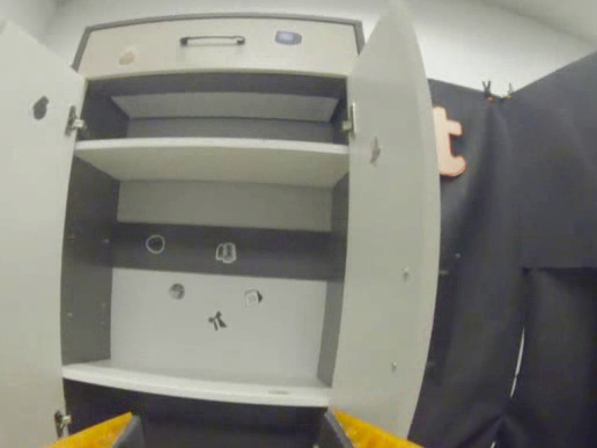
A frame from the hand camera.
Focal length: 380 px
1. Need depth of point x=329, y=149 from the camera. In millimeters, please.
587 millimeters
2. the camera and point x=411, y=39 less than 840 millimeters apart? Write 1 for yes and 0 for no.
1
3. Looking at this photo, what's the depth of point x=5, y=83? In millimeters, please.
328 millimeters
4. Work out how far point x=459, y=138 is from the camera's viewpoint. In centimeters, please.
122.4 centimeters
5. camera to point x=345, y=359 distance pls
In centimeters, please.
49.1 centimeters
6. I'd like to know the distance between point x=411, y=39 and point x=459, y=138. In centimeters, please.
99.5 centimeters
